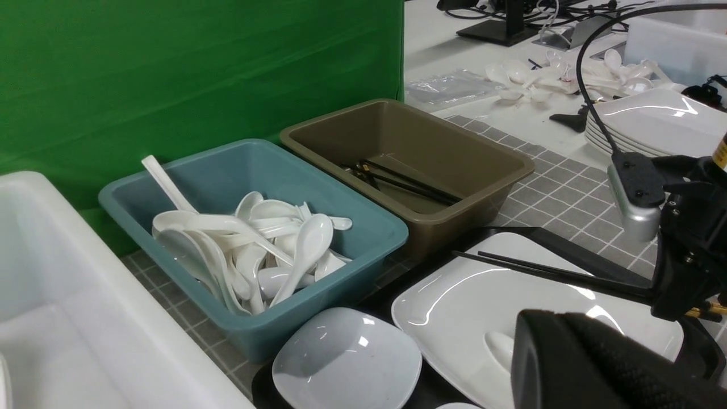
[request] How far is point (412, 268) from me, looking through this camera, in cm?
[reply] 60.9 cm
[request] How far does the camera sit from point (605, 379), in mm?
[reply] 91 mm
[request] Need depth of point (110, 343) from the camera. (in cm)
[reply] 43.9 cm
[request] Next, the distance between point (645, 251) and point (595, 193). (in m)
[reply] 0.134 m
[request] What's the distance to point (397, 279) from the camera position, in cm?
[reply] 59.4 cm
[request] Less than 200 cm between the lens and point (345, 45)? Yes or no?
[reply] yes
